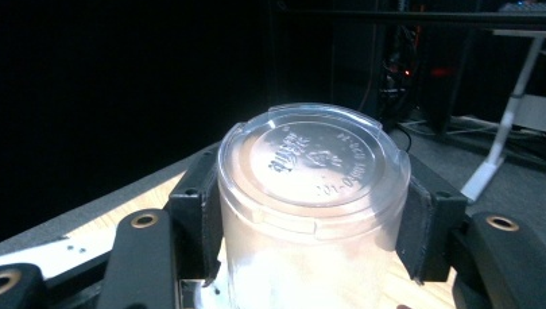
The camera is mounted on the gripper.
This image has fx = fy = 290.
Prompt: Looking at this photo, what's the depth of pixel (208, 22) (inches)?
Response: 45.9 inches

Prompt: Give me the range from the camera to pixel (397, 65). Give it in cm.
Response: 183.6 centimetres

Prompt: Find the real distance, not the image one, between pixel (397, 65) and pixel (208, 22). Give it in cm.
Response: 123.7 centimetres

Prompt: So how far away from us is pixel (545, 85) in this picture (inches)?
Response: 52.3 inches

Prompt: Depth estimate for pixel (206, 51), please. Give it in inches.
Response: 47.7 inches

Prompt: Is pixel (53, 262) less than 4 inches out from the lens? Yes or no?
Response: no

